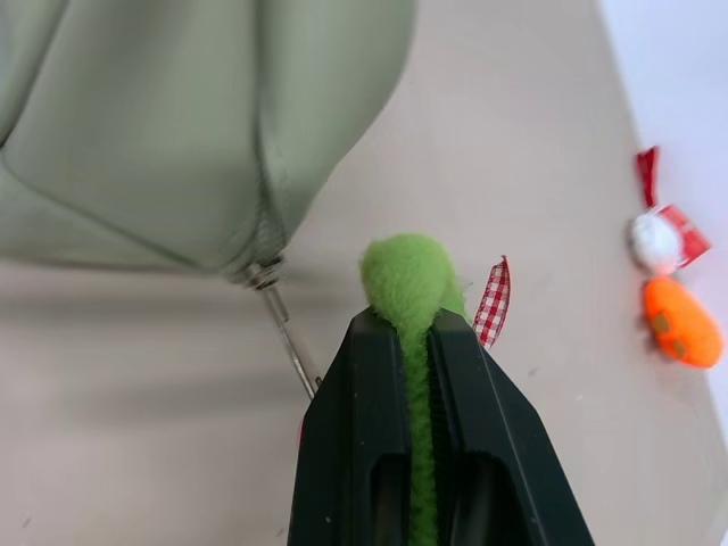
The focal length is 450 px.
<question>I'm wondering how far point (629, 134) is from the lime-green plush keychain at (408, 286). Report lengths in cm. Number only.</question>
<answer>57.9</answer>
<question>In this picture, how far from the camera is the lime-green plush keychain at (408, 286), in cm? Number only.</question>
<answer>8.4</answer>
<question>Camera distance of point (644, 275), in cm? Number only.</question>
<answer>47.1</answer>
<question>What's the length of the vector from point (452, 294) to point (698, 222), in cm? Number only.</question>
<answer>55.9</answer>
